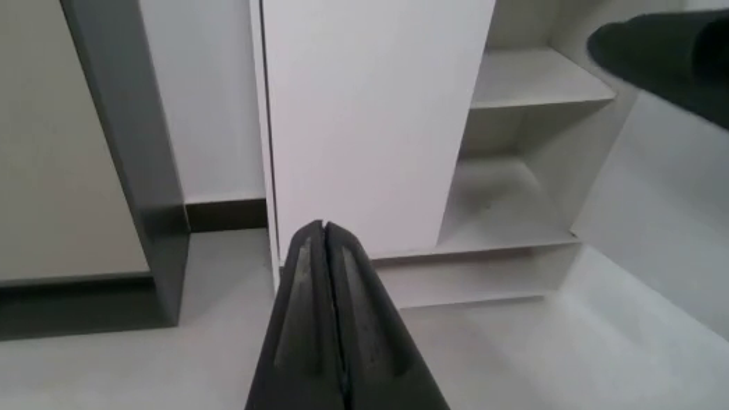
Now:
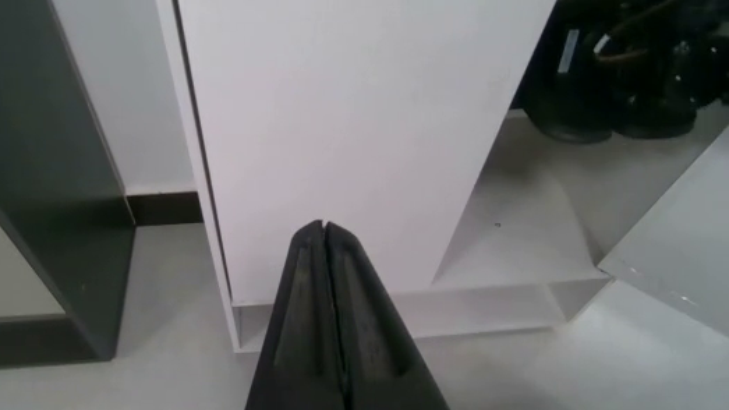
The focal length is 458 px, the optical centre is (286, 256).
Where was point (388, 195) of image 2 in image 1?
[395, 161]
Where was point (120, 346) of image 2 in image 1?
[181, 317]
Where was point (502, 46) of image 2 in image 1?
[462, 44]
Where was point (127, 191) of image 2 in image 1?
[186, 200]
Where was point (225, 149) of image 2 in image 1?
[282, 122]
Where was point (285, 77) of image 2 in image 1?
[323, 68]
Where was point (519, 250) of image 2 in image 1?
[505, 223]
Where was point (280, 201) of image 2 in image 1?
[318, 165]
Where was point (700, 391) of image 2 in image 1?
[675, 340]
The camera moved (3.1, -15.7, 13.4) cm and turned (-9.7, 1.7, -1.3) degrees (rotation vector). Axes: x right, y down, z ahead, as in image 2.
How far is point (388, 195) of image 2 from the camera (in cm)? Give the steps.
Match in image 1: (395, 161)
Lens distortion: small
Without the rotation = (395, 161) rotated by (9.7, -1.7, 1.3) degrees = (389, 80)
Parallax in y = 80 - 195 = -115 px
Pixels from centre = 80 - 256 = -176 px
Depth = (focal length * move down - pixels from centre * move ahead) / parallax = (458 * (-15.7) - (-176) * 13.4) / (-115) = (-7190.6 - (-2358.4)) / (-115) = -4832.2 / (-115) = 42.0 cm
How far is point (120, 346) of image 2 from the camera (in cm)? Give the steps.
Match in image 1: (181, 317)
Lens distortion: small
Without the rotation = (181, 317) rotated by (9.7, -1.7, 1.3) degrees = (167, 237)
Parallax in y = 237 - 346 = -109 px
Pixels from centre = 237 - 256 = -19 px
Depth = (focal length * move down - pixels from centre * move ahead) / parallax = (458 * (-15.7) - (-19) * 13.4) / (-109) = (-7190.6 - (-254.6)) / (-109) = -6936 / (-109) = 63.6 cm
